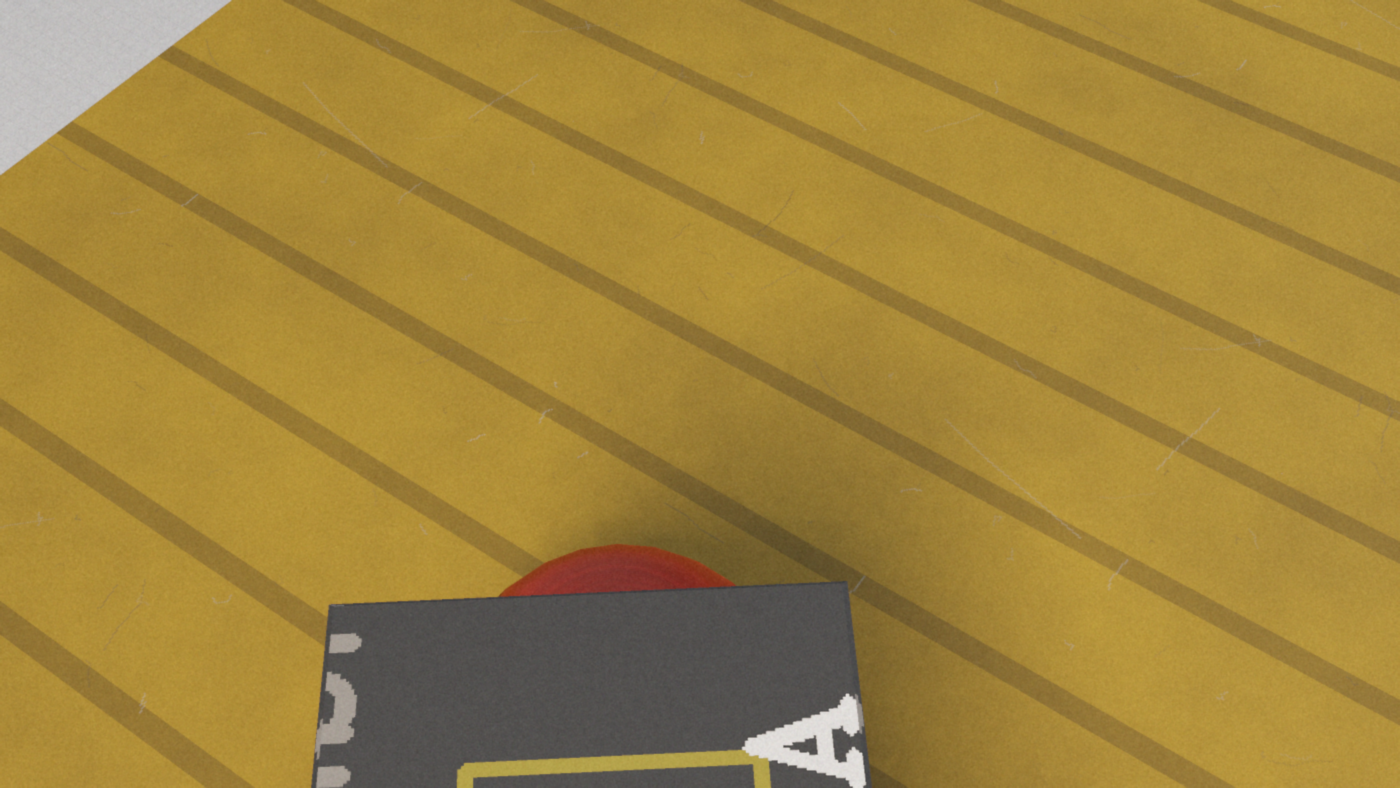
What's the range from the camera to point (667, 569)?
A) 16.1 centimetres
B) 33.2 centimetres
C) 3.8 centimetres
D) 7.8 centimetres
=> B
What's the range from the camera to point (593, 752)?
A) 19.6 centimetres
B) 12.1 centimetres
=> A
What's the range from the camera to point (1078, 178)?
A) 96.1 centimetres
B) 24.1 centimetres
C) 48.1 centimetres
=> C
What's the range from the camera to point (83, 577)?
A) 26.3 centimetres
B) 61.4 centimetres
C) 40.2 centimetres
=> C
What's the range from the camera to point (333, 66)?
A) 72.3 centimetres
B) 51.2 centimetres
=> B
